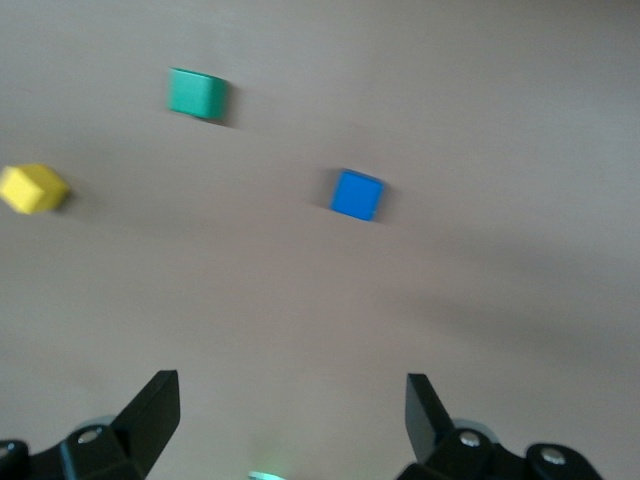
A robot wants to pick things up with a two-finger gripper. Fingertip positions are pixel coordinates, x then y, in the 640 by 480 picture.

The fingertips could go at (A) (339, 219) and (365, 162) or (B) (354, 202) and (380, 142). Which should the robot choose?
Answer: A

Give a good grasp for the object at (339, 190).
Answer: [[330, 184], [385, 201]]

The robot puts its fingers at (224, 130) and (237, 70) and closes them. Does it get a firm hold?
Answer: No

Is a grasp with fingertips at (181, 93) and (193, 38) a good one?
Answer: No

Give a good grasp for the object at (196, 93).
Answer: [[195, 121], [203, 66]]

